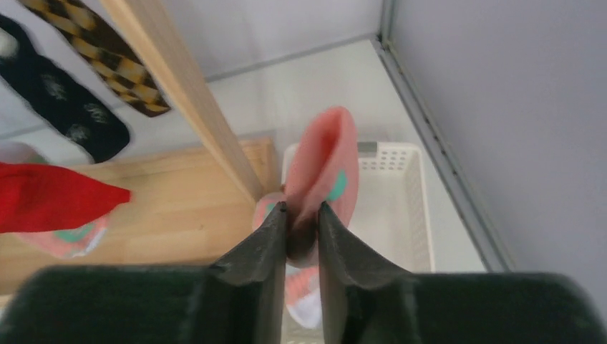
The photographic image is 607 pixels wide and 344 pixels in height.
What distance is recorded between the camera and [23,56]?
0.32 meters

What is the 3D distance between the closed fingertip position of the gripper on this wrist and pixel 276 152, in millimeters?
426

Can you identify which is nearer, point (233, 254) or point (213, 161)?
point (233, 254)

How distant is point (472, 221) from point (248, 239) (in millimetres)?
502

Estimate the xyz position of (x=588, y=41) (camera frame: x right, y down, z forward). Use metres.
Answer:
(0.269, -0.125, 0.292)

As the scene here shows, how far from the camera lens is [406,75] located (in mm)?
631

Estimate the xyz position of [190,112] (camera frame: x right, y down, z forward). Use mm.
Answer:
(-101, -51, 267)

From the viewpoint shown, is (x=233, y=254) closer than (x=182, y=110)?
Yes

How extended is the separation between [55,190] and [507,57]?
0.57 meters

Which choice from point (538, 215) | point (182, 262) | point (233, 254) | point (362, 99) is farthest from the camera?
point (362, 99)

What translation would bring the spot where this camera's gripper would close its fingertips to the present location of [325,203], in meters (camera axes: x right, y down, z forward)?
(0.010, -0.003, -0.014)

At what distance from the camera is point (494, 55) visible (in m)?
0.41

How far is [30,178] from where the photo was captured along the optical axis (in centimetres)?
31.6

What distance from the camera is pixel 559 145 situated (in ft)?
1.16

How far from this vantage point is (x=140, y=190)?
571mm

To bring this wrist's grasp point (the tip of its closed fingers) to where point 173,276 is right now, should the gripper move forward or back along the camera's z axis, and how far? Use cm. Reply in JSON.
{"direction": "back", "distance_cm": 11.6}

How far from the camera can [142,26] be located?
7.70 inches

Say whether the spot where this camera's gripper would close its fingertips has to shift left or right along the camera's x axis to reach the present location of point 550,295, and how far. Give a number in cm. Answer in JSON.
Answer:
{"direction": "right", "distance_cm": 2.8}

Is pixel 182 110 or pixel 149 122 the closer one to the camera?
pixel 182 110

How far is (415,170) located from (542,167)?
15.7cm

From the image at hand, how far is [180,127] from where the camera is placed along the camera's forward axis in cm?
63.4

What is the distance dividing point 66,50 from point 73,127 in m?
0.30

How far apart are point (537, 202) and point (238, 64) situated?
24.47 inches

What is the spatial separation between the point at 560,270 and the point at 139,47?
539mm

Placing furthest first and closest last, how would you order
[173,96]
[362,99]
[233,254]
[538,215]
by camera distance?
[362,99], [538,215], [173,96], [233,254]

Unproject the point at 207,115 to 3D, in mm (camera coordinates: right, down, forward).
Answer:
(-92, -53, 288)

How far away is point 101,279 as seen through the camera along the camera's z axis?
0.109ft
